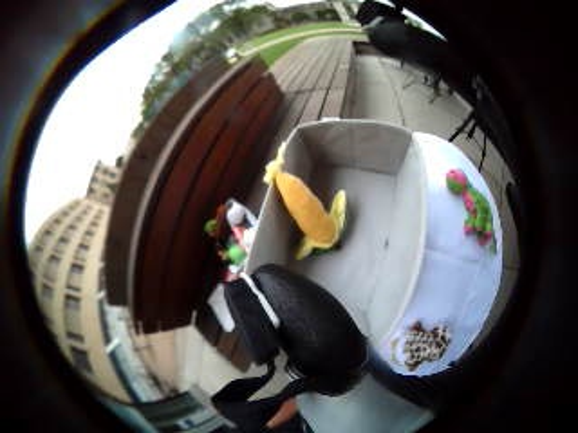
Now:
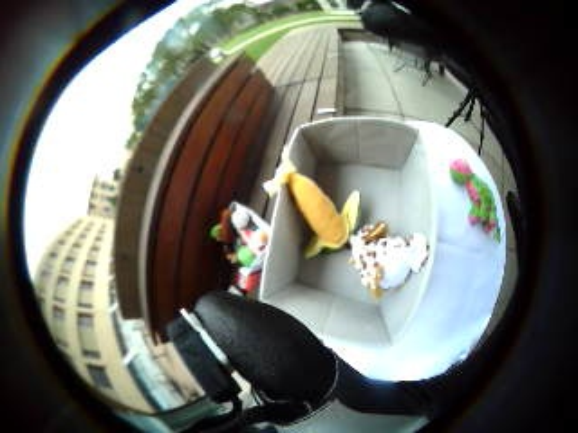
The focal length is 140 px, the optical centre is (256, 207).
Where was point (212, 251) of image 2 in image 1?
[204, 247]
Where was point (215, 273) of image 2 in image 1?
[205, 269]
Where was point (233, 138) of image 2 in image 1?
[238, 137]
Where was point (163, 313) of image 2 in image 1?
[148, 304]
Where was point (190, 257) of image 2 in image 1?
[182, 250]
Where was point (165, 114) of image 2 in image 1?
[174, 107]
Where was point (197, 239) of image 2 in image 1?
[192, 233]
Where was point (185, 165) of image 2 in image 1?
[187, 157]
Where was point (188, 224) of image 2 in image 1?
[184, 216]
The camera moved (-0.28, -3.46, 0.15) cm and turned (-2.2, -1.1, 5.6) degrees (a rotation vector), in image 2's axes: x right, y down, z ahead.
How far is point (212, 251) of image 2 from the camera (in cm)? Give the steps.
Same point in image 1: (204, 247)
Lens distortion: small
Corrected for the turn = (204, 247) rotated by (2.2, 1.1, -5.6) degrees = (211, 246)
Shift in y = 246 - 251 = -5 px, too small to triangulate
Estimated depth ≈ 88.8 cm
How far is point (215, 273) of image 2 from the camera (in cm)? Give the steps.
Same point in image 1: (205, 269)
Lens distortion: too large to triangulate
Estimated depth ≈ 91.0 cm
